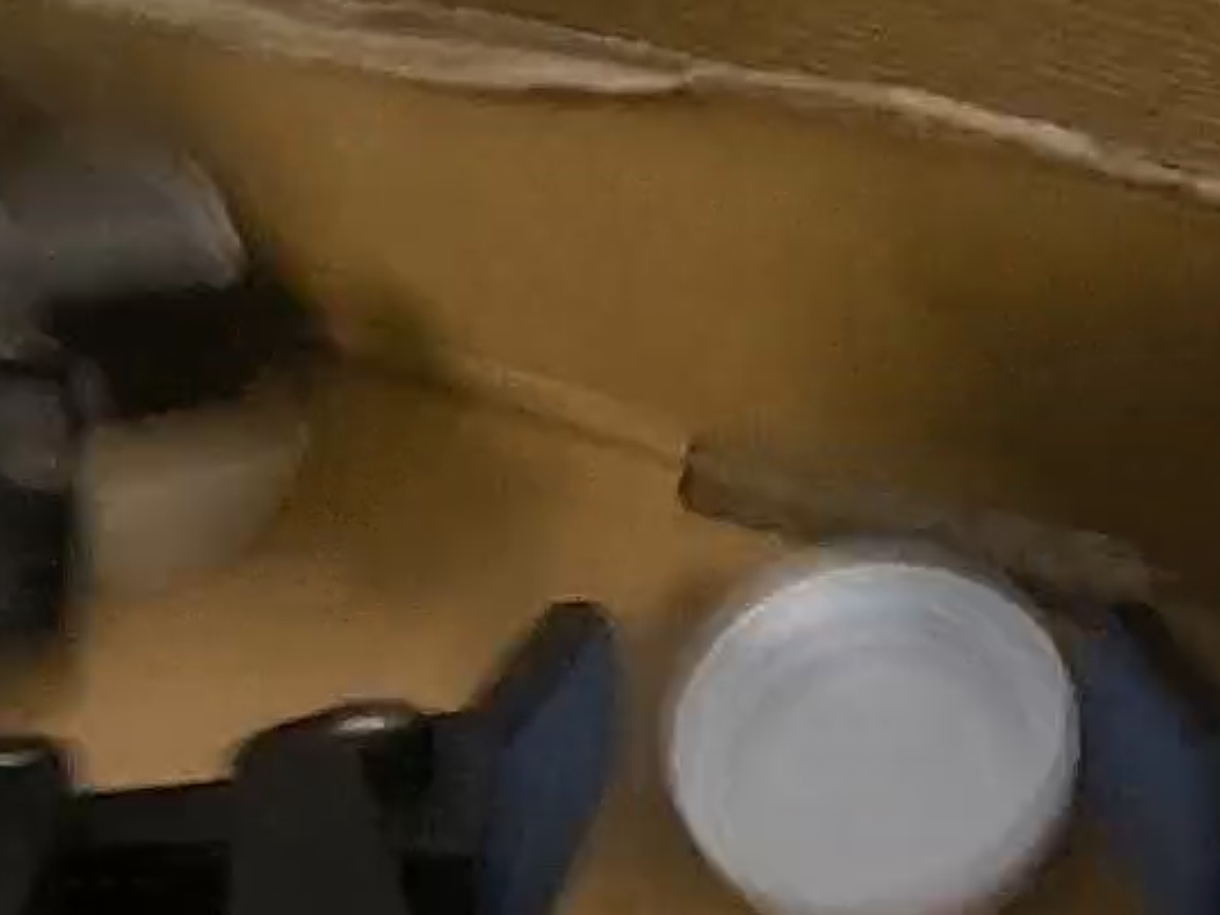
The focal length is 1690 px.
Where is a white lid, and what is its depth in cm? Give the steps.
Position in the image: (873, 730)
Edges: (769, 913), (982, 577)
Apparent size = √((982 − 769)² + (913 − 577)²) = 398 px
Real size ≈ 3.6 cm
Distance from the camera = focal length × real size / apparent size = 1690 × 3.6 / 398 = 15.3 cm
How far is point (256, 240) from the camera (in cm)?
21.4
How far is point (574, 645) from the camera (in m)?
0.122
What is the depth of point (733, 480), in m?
0.202
